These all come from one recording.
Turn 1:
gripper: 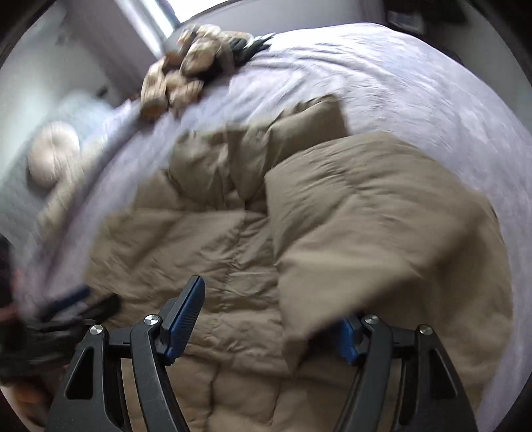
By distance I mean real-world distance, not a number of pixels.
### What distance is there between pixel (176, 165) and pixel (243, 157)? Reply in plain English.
My estimate is 9.8 cm.

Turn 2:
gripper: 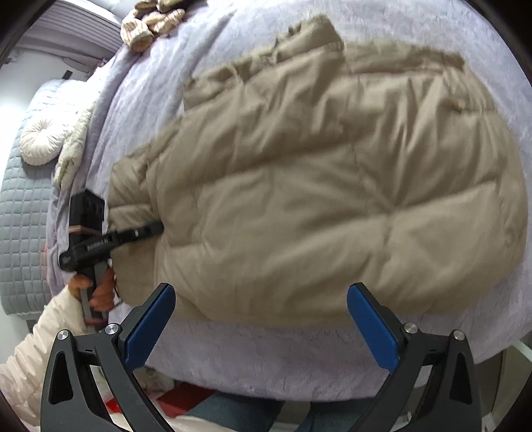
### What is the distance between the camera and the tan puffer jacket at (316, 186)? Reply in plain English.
Roughly 12.0 cm.

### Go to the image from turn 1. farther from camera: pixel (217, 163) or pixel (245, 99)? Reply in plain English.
Pixel (245, 99) is the farther one.

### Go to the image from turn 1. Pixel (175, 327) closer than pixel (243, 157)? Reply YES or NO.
YES

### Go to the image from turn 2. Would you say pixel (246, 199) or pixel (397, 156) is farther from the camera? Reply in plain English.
The farther one is pixel (246, 199).

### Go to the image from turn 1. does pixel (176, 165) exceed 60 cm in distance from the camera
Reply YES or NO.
NO

